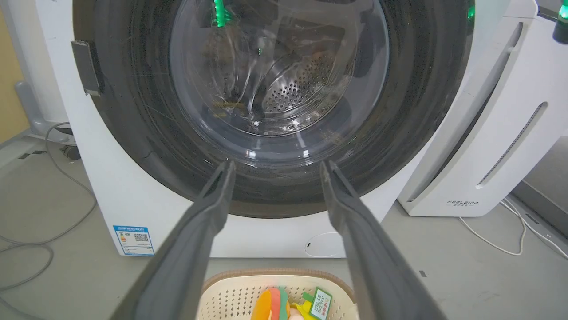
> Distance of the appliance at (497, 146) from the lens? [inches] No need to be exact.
The depth is 25 in.
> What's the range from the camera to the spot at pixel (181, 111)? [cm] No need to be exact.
33 cm or so.
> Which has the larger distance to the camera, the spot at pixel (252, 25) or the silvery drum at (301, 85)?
The silvery drum at (301, 85) is the farther one.
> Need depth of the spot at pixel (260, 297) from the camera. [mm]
Depth: 405 mm.
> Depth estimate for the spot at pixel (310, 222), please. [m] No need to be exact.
Maybe 0.50 m.
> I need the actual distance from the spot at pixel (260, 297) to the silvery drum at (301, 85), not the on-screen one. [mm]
Around 395 mm, point to point.
